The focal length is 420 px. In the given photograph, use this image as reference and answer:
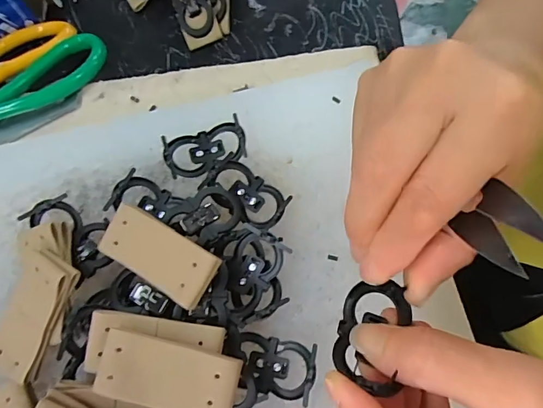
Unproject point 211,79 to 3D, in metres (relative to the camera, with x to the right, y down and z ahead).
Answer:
(-0.042, -0.087, 0.297)

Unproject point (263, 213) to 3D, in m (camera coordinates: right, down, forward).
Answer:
(-0.004, 0.005, 0.239)

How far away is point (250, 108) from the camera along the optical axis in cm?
26.3

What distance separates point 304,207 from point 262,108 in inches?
2.71

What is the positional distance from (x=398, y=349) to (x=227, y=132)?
0.159 meters

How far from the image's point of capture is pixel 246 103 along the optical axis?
26.4cm

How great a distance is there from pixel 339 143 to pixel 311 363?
12.4cm

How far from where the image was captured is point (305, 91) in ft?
0.862

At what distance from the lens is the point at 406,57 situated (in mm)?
155

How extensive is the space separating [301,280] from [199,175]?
0.278 feet

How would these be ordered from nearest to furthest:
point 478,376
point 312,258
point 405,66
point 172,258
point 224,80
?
point 478,376 → point 405,66 → point 172,258 → point 312,258 → point 224,80

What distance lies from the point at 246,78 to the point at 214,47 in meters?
0.058

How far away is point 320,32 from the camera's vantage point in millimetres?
326

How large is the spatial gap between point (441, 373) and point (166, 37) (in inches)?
12.17

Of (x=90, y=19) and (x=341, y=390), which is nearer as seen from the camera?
(x=341, y=390)

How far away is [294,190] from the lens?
0.244 meters

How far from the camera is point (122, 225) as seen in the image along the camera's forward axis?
22.0 centimetres

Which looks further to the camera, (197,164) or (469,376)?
(197,164)

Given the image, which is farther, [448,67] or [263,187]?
[263,187]

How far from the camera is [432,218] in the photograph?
0.142 m

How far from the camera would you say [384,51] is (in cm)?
32.5

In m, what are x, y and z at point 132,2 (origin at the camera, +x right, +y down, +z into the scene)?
(-0.115, -0.166, 0.349)

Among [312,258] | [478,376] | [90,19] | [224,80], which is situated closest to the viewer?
[478,376]
